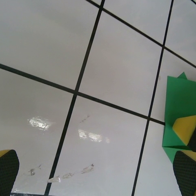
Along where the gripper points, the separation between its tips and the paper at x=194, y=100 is 14.6 centimetres.
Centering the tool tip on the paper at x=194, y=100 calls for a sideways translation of 14.9 centimetres right.
